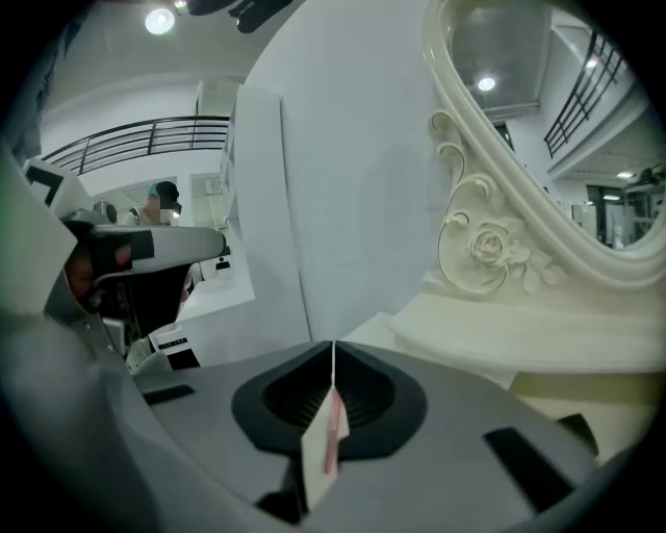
Of the spot at <236, 292> and the spot at <221, 265>, which sits deeper in the scene?

The spot at <221, 265>

Does the spot at <211, 156> appear closer to the camera than the spot at <377, 263> in this picture? Yes or no?

No

In three-dimensional space, how far apart are the spot at <377, 263> and the spot at <402, 337>?

9.9 inches

The spot at <275, 303> and the spot at <360, 189>: which one is nearer to the camera?

The spot at <360, 189>

I want to know how far the spot at <402, 337> is from the camera.

7.4 inches

Let me check the distance from the spot at <211, 156> to the spot at <275, 303>.

120.5 inches

